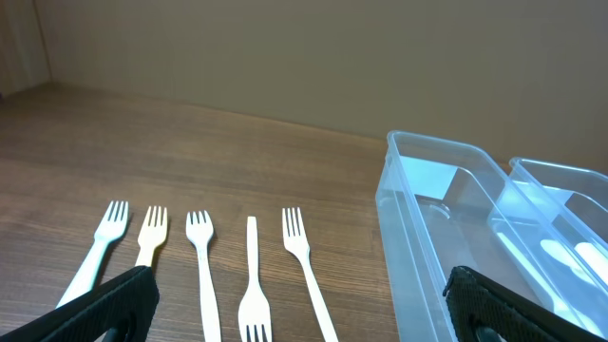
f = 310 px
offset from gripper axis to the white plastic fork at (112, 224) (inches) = 8 left and 5 down
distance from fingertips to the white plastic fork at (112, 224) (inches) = 12
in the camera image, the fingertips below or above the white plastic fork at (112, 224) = below
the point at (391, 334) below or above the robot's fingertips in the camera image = below
